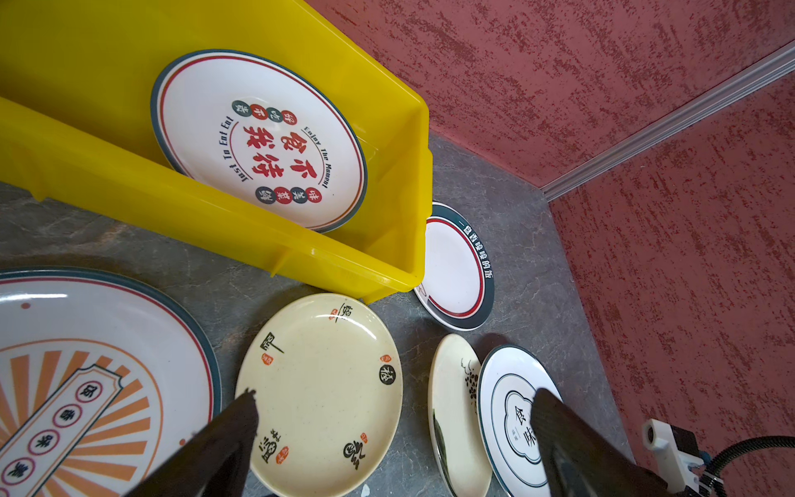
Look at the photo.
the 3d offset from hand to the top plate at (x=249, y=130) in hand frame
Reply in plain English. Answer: 143 millimetres left, 59 millimetres up and 242 millimetres forward in the gripper frame.
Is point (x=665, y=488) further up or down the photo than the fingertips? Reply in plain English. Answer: In the photo, point (x=665, y=488) appears further down.
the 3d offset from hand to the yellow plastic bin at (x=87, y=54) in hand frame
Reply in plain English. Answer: 256 millimetres left, 118 millimetres up and 220 millimetres forward in the gripper frame.
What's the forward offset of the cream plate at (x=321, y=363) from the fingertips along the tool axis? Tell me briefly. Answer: Roughly 127 millimetres.
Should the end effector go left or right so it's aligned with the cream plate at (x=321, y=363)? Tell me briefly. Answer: Should be left.
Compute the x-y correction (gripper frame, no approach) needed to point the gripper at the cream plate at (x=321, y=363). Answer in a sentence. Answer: To center the cream plate at (x=321, y=363) on the tool axis, the gripper moves 66 millimetres left and 120 millimetres down.
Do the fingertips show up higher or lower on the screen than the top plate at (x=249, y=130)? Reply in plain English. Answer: In the picture, the fingertips appear lower than the top plate at (x=249, y=130).
